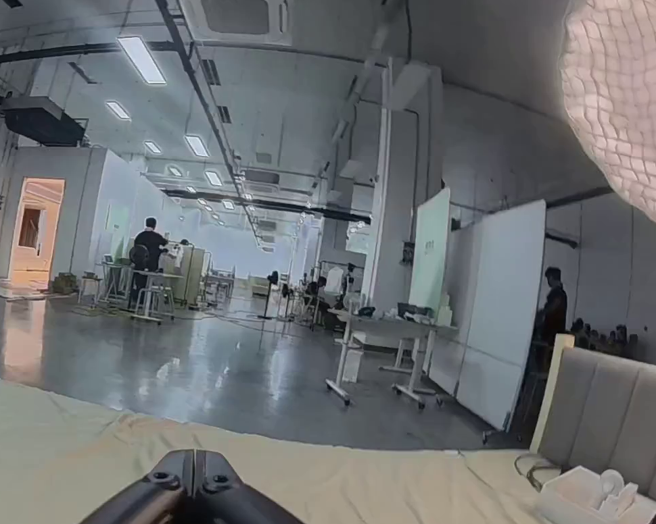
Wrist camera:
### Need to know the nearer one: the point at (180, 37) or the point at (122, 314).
I'd say the point at (180, 37).

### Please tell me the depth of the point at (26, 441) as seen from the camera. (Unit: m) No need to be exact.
Somewhere near 0.5 m.

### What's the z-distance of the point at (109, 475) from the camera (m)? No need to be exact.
Roughly 0.6 m from the viewpoint.

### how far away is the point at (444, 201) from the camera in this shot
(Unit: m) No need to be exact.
Depth: 4.3 m.

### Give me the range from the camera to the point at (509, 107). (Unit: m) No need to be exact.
6.9 m, roughly.

